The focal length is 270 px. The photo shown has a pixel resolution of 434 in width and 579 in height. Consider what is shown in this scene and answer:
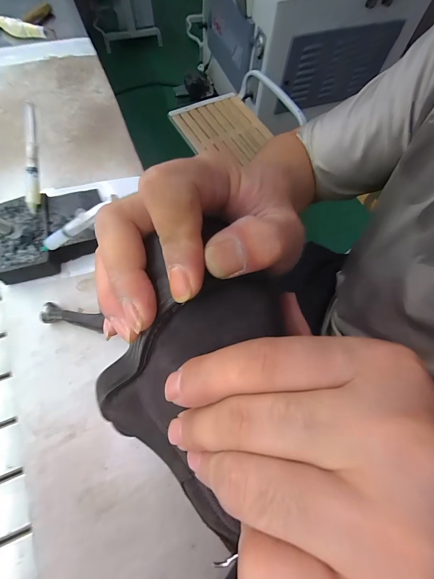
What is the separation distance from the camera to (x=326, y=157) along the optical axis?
0.309 metres

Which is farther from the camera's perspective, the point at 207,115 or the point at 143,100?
the point at 143,100

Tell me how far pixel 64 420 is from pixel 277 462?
12.80 inches

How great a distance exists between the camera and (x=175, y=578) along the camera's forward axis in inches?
10.54

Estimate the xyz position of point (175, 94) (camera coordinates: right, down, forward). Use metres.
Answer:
(-0.251, -1.187, 1.656)

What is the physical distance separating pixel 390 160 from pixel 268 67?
1.118 meters

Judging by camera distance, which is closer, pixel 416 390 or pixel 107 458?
pixel 416 390

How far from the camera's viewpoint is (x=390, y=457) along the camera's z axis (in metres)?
0.072

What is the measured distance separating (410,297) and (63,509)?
0.409 meters

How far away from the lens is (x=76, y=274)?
0.400 metres

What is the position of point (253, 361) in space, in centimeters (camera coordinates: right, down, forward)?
(1.3, 2.6, 9.8)

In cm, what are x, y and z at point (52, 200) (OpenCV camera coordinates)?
(-25.1, -13.6, 41.5)

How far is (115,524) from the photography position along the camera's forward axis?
28.6 centimetres

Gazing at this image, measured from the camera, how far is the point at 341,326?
0.408m

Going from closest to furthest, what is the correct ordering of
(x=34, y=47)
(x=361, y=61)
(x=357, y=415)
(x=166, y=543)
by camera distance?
1. (x=357, y=415)
2. (x=166, y=543)
3. (x=34, y=47)
4. (x=361, y=61)

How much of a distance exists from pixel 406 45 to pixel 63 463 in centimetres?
196.3

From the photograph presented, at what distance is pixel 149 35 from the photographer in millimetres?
1940

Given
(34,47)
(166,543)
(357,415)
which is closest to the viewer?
(357,415)

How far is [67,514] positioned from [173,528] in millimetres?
112

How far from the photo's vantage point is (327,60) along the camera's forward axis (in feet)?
3.910

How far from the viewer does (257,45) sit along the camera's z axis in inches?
44.00

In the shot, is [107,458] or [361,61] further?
[361,61]

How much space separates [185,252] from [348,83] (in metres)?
1.706
